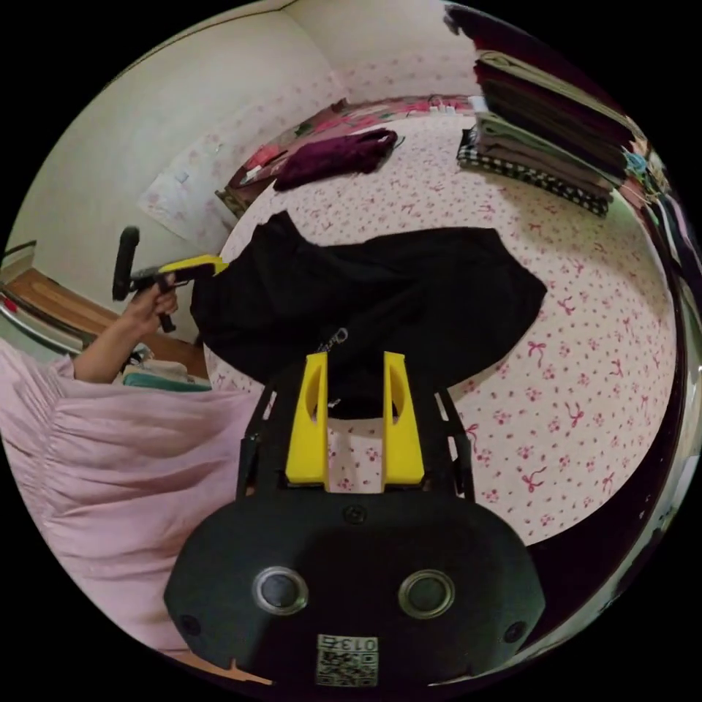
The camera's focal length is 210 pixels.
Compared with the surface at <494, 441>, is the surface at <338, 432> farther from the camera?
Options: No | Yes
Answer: Yes
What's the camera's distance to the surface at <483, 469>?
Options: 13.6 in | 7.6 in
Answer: 7.6 in
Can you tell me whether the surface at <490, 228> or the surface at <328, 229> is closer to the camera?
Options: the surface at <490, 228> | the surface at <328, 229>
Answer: the surface at <490, 228>
